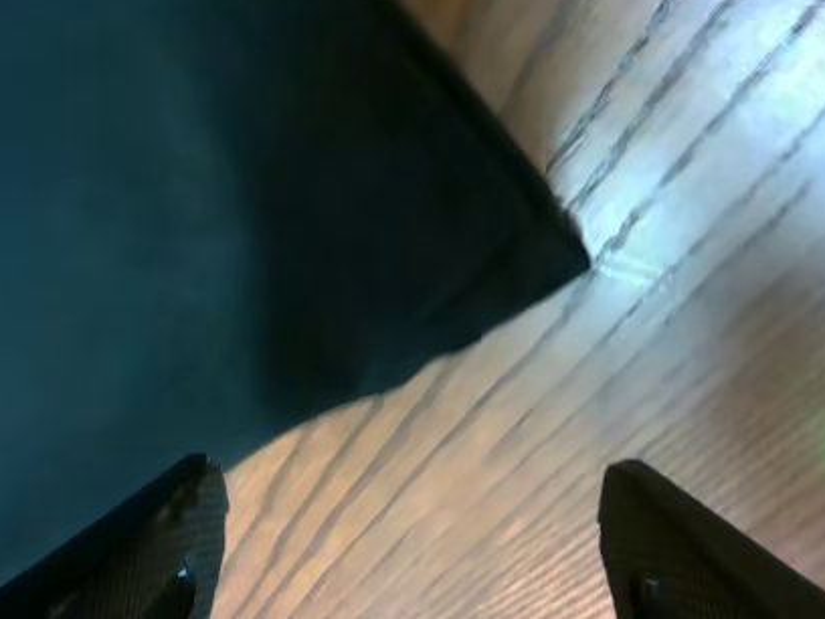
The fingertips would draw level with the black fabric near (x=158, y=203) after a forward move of 4 centimetres.
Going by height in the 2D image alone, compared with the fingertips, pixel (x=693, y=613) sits lower.
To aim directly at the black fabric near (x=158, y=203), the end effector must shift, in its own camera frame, up.
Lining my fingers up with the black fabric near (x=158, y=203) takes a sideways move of 5 centimetres to the left.
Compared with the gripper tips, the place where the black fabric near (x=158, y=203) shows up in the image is higher.
